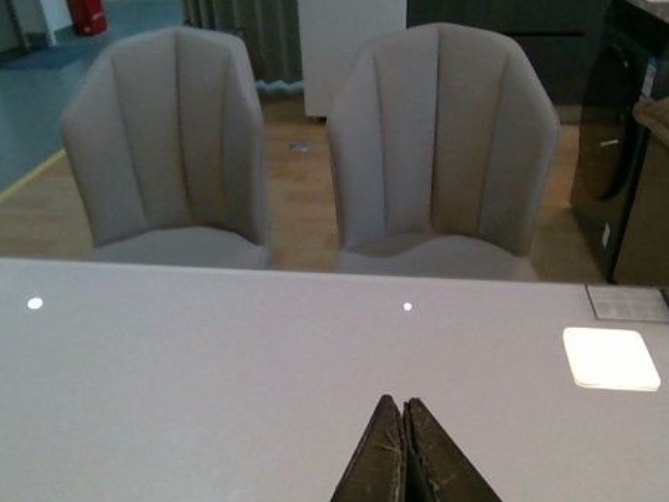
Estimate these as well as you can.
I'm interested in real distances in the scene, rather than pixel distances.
Point [200, 411] and point [381, 123] are 806 millimeters apart.
Comparing point [430, 28] with point [430, 229], the nearer to the camera is point [430, 28].
In this image, the depth of point [179, 454] is roughly 533 millimeters.
From the viewpoint of this photo, point [182, 443] is 543 millimeters away.
Between point [430, 229] and point [430, 28], the distance is 438 millimeters.
Point [179, 454] and point [182, 443] are 12 millimeters apart.
The z-distance from the camera to point [381, 123] is 1226 millimeters.
Of the two, point [653, 87] and point [200, 411], the farther is point [653, 87].
